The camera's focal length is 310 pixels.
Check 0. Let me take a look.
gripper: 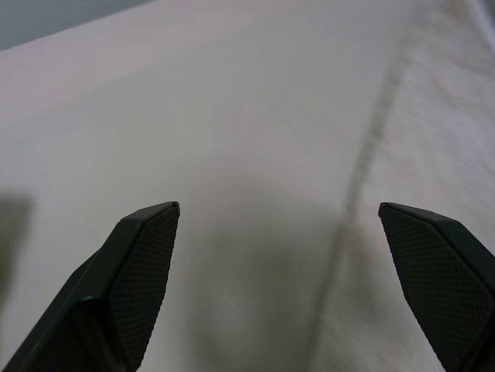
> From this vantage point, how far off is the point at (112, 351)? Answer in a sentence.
The range from the camera to the point at (112, 351) is 61 mm.
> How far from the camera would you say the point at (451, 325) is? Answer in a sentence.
The camera's distance to the point at (451, 325) comes out to 67 mm.
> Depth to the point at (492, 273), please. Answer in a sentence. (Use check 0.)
The depth of the point at (492, 273) is 60 mm.
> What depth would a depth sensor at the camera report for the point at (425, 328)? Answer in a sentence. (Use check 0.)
The image puts the point at (425, 328) at a depth of 76 mm.
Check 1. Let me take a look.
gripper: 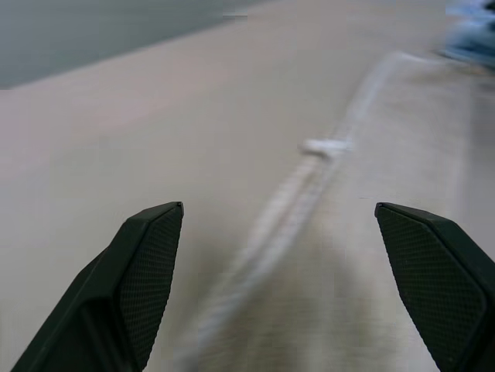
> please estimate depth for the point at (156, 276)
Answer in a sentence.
The image puts the point at (156, 276) at a depth of 77 mm.
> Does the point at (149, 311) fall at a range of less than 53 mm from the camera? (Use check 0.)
No
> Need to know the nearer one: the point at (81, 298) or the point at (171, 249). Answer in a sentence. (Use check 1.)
Between the point at (171, 249) and the point at (81, 298), the nearer to the camera turns out to be the point at (81, 298).
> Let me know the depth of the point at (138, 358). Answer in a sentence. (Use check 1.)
From where the picture was taken, the point at (138, 358) is about 66 mm away.
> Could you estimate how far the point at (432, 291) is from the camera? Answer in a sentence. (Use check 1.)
Seen from the camera, the point at (432, 291) lies at a depth of 72 mm.
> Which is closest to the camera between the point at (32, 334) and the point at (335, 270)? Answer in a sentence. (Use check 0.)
Of the point at (32, 334) and the point at (335, 270), the camera is closer to the point at (32, 334).
